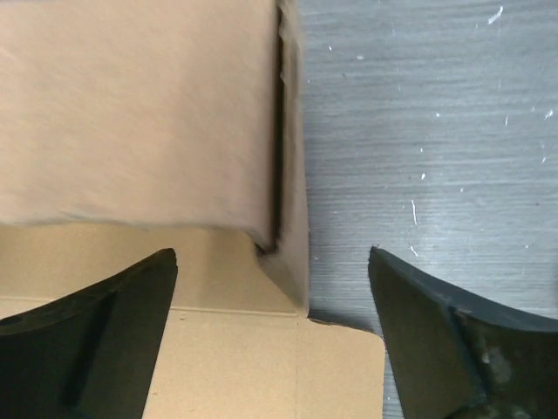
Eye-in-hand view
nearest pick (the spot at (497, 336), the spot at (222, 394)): The spot at (497, 336)
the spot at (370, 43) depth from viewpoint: 230 millimetres
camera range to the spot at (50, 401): 70 millimetres
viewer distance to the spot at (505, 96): 222 millimetres
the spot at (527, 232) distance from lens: 224 millimetres
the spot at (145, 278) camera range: 116 millimetres
